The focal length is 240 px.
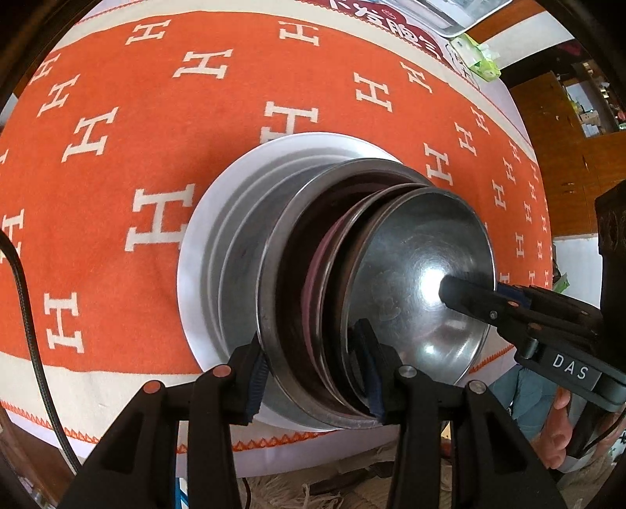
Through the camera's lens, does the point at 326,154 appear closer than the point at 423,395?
No

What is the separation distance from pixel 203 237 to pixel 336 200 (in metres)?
0.08

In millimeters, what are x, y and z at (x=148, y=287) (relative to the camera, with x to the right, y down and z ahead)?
(-104, 14, 128)

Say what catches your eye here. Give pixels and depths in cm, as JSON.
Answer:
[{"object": "wide white plate", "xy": [195, 250], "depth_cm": 12.6}, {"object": "shiny steel bowl", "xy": [407, 282], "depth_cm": 12.9}]

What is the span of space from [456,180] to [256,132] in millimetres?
233

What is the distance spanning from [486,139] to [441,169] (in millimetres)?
203

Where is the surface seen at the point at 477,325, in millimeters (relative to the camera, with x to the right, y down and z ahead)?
(103, 37, 121)

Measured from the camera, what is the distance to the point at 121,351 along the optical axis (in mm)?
117

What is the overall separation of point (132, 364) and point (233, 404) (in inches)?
4.52

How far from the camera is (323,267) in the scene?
3.39 inches

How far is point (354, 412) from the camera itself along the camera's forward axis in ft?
0.33

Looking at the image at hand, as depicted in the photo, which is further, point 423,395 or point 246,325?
point 246,325

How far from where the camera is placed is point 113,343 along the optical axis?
0.379ft

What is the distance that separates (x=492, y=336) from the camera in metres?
0.27

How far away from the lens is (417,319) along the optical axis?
132 millimetres

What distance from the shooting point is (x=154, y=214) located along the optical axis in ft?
0.43

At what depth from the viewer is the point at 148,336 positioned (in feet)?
0.41

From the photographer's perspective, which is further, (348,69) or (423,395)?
(348,69)
